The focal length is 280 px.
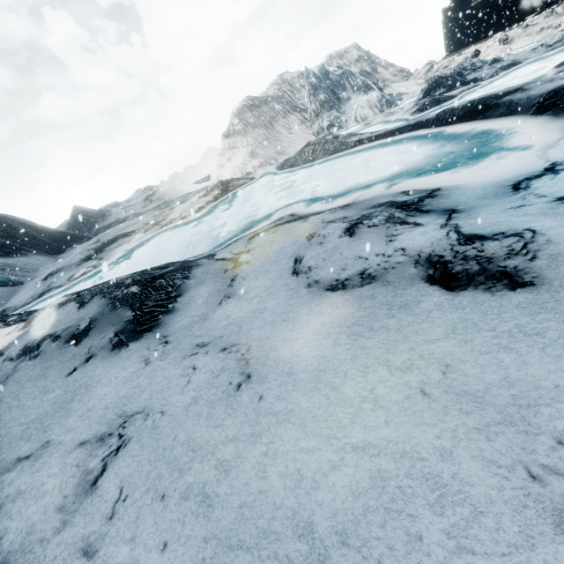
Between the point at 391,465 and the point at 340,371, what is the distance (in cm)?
92

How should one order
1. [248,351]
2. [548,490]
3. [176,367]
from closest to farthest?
1. [548,490]
2. [248,351]
3. [176,367]

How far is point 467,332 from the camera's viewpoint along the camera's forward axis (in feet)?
8.06

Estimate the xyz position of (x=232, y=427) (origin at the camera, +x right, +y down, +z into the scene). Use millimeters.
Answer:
(-469, 1375, 2658)

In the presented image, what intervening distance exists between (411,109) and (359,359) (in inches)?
675

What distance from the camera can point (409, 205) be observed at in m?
4.90

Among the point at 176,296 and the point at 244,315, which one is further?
the point at 176,296

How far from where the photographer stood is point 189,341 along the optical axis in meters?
4.30

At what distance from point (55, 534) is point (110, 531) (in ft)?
1.95

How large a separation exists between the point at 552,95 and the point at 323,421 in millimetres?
9603

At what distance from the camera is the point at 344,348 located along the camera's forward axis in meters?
2.96

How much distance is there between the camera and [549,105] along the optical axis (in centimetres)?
671

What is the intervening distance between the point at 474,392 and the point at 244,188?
17.0 m

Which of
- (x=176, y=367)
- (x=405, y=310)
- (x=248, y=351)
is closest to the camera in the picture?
(x=405, y=310)

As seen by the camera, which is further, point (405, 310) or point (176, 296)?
point (176, 296)

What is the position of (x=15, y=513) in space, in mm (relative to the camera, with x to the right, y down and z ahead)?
(-2566, 2227, 2715)

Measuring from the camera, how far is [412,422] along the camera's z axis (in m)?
2.08

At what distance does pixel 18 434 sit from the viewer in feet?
12.5

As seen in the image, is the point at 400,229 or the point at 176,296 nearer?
the point at 400,229

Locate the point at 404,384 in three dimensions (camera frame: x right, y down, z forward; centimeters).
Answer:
(102, 86, 235)

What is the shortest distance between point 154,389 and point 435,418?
3.12 metres

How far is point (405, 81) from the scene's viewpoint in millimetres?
24234

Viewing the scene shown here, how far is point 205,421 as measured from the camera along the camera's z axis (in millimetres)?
2818
